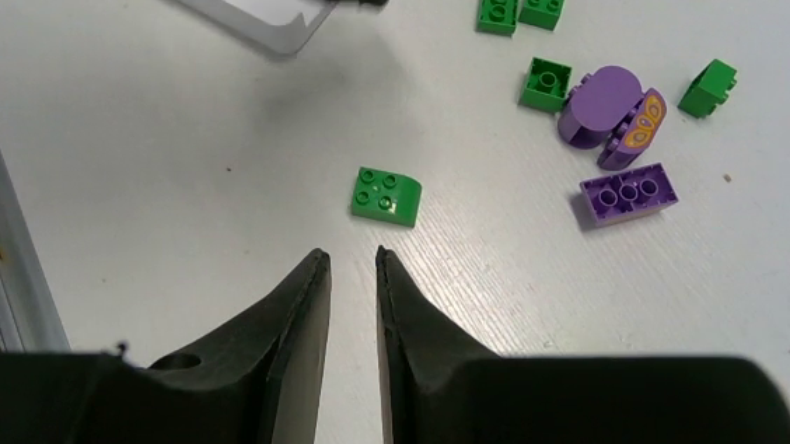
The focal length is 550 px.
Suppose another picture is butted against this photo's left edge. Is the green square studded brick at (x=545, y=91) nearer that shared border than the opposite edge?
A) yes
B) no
B
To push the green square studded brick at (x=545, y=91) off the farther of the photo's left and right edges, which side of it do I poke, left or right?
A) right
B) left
A
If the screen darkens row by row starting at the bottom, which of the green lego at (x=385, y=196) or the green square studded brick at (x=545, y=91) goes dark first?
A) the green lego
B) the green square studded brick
A
